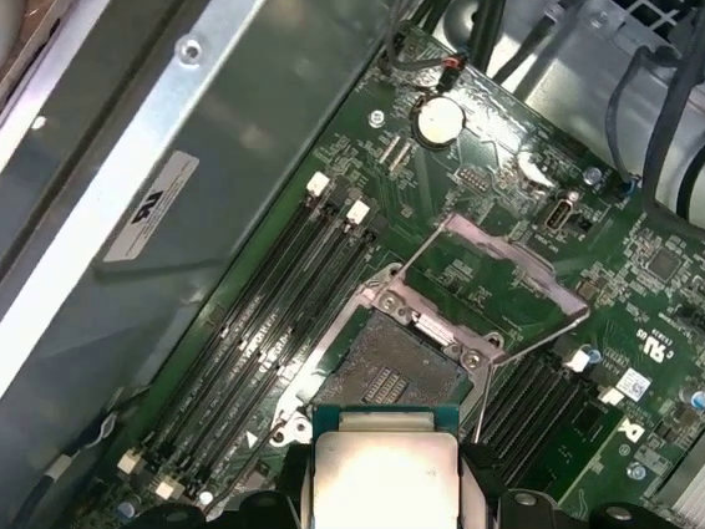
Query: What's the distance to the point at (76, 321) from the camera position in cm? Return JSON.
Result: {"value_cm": 11.8}
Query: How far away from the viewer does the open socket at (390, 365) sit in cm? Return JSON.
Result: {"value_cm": 22.6}
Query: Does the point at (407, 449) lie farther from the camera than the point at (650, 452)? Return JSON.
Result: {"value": false}
